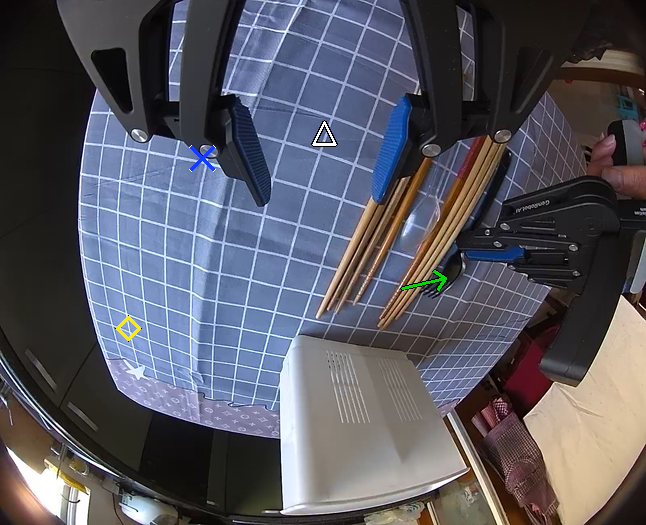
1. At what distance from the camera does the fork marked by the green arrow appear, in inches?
8.6 inches
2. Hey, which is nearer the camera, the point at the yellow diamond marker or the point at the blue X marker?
the point at the blue X marker
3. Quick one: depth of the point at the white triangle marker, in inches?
6.2 inches
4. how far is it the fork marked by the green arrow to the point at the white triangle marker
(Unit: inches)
6.6 inches
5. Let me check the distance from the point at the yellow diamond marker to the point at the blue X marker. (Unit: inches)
7.9 inches
